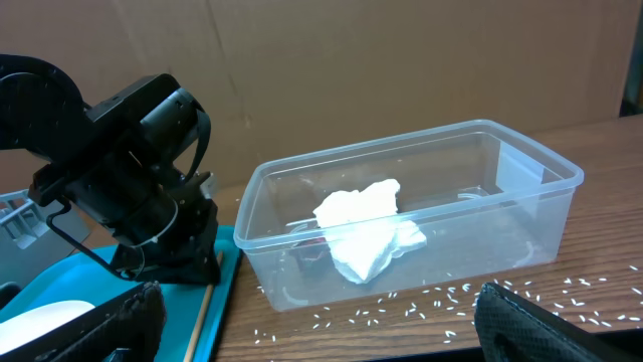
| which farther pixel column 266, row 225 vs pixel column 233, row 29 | Pixel column 233, row 29 |
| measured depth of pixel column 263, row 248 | 289 mm |
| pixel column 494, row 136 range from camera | 405 mm |
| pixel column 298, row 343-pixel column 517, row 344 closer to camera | Pixel column 517, row 344 |
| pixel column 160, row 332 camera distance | 95 mm |
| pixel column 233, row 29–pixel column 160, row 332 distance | 532 mm |
